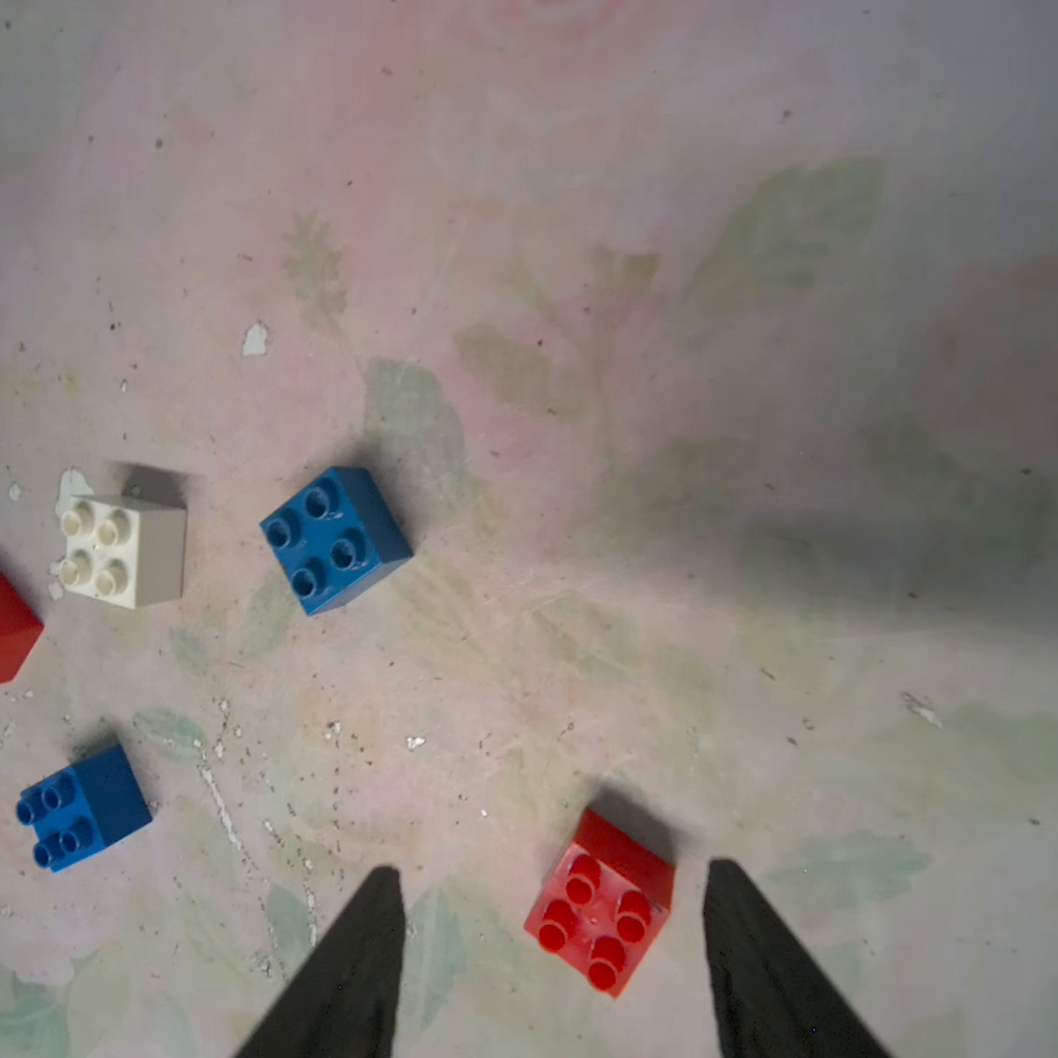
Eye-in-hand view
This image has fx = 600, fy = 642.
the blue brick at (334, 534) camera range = 18.0 centimetres
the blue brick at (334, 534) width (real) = 3.6 centimetres
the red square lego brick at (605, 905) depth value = 16.7 centimetres
